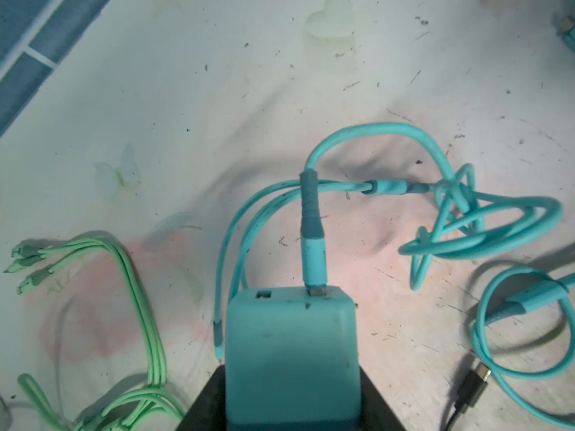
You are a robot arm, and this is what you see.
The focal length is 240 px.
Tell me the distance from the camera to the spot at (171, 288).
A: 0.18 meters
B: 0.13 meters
A
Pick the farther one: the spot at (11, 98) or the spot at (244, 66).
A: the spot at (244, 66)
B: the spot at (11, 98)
B
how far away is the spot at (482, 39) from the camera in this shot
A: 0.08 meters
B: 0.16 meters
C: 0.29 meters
B
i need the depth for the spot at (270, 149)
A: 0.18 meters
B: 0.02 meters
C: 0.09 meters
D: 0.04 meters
A
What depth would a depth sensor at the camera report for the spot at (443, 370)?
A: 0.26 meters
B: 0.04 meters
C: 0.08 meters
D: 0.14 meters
D
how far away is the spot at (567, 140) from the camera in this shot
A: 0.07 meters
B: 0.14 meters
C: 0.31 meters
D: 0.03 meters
B
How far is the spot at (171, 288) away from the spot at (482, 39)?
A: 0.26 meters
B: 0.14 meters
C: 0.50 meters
A
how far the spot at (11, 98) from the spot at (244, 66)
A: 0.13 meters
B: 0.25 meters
B
